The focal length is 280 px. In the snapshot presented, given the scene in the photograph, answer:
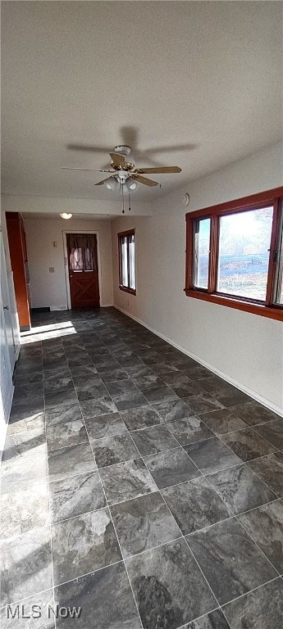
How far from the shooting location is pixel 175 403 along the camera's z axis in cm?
275

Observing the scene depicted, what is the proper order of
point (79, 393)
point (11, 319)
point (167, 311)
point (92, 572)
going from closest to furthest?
point (92, 572), point (79, 393), point (11, 319), point (167, 311)

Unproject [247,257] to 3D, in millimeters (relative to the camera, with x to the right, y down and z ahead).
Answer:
(1100, -593, 2893)

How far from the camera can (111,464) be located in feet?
6.48

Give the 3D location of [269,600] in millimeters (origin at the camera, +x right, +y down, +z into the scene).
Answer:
(547, 1226, 1189)

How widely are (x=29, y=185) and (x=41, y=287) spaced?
377 cm

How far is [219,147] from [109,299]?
5.76 meters

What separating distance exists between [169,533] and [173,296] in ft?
10.8

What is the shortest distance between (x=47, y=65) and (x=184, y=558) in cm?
250

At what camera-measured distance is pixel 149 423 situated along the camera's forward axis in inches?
96.2

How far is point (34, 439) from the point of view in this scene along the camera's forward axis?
2271 mm

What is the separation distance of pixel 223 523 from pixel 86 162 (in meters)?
3.11

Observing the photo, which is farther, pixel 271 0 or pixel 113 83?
pixel 113 83

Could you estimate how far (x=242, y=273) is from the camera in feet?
9.81

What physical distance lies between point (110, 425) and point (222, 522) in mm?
1162

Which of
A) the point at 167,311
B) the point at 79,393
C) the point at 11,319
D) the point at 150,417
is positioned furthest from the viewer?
the point at 167,311

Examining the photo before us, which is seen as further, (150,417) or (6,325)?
(6,325)

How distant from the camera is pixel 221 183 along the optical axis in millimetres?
3049

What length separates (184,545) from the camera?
56.0 inches

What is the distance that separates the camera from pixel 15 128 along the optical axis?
1.99 m

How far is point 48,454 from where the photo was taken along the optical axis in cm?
209

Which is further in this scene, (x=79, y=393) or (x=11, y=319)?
(x=11, y=319)

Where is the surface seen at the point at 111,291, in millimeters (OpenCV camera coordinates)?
(-852, -656, 7809)
